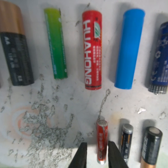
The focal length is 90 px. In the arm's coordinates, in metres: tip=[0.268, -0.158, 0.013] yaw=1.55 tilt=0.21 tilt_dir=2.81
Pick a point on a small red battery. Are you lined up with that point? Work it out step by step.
Small red battery: pixel (102, 145)
Where the gripper would land: (97, 142)
Gap right in the image: about 0.004 m
Gap up in the image: about 0.002 m
Image right, in the arm's axes = (cos(yaw), sin(yaw)) = (cos(1.55), sin(1.55)) = (0.021, 1.000)
Image up, in the arm's axes = (-sin(yaw), cos(yaw)) = (-1.000, 0.021)
Move = gap right * image right + gap up * image up = 0.004 * (0.021, 1.000) + 0.002 * (-1.000, 0.021) = (-0.002, 0.004) m
Target = tip + move = (0.268, -0.158) + (-0.002, 0.004) = (0.266, -0.154) m
Distance to move = sqrt((-0.002)^2 + 0.004^2) = 0.004 m
Lined up (within 0.02 m)? 0.004 < 0.02, so yes
